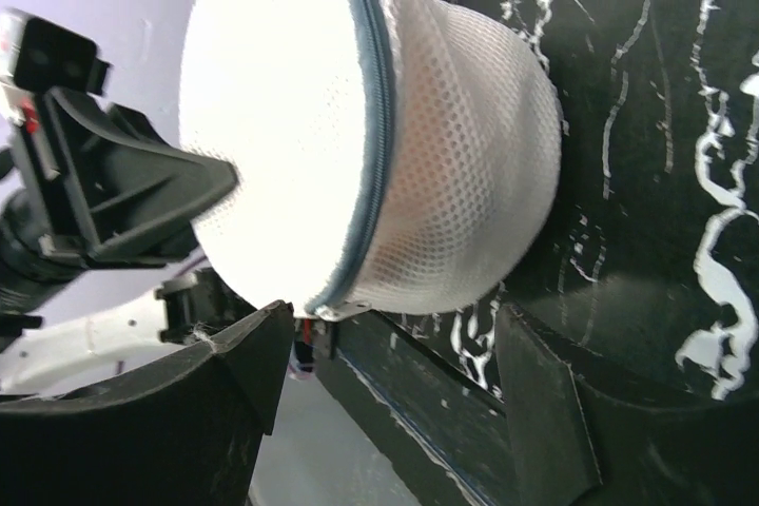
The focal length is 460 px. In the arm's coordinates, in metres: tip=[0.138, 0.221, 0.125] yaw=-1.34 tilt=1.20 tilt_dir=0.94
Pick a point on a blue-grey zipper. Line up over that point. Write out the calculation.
Blue-grey zipper: at (375, 52)
Where the gripper would land: (609, 284)
Gap right in the picture ~ -0.001 m
Gap up in the picture ~ 0.081 m
Picture right, in the arm's axes = (cos(yaw), sin(yaw)) = (cos(-1.34), sin(-1.34)) = (0.229, -0.973)
Picture up, in the arm's axes = (-sin(yaw), cos(yaw)) = (0.973, 0.229)
Move = gap right * picture right + gap up * picture up = -0.001 * (0.229, -0.973) + 0.081 * (0.973, 0.229) = (0.079, 0.020) m
Goal = tip + move = (0.138, 0.221) + (0.079, 0.020) = (0.217, 0.241) m
Length of the move = sqrt(0.079**2 + 0.020**2) = 0.081 m
Lined up already (within 0.02 m)? 0.081 >= 0.02, so no
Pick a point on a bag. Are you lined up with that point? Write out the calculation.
Bag: at (375, 105)
Where the gripper would land: (609, 284)
Gap right in the picture ~ -0.001 m
Gap up in the picture ~ 0.065 m
Picture right, in the arm's axes = (cos(yaw), sin(yaw)) = (cos(-1.34), sin(-1.34)) = (0.229, -0.973)
Picture up, in the arm's axes = (-sin(yaw), cos(yaw)) = (0.973, 0.229)
Move = gap right * picture right + gap up * picture up = -0.001 * (0.229, -0.973) + 0.065 * (0.973, 0.229) = (0.063, 0.016) m
Goal = tip + move = (0.138, 0.221) + (0.063, 0.016) = (0.201, 0.237) m
Length of the move = sqrt(0.063**2 + 0.016**2) = 0.065 m
Lined up (within 0.02 m)? 0.065 >= 0.02, so no
